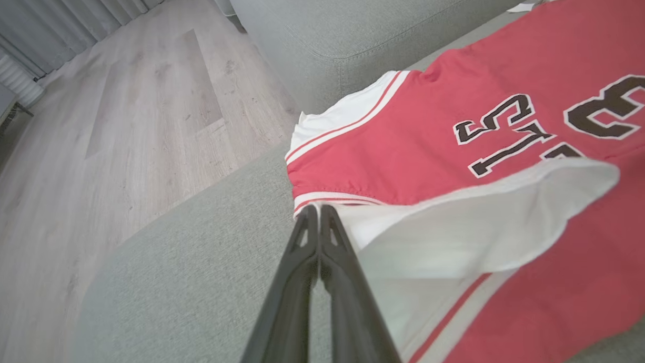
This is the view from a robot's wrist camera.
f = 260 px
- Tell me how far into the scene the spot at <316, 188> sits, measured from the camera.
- around 217 millimeters
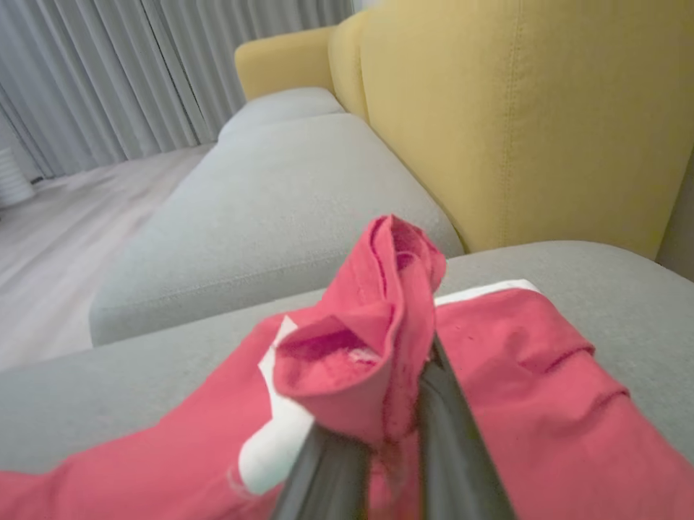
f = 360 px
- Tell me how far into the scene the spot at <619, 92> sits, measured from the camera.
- around 377 millimeters
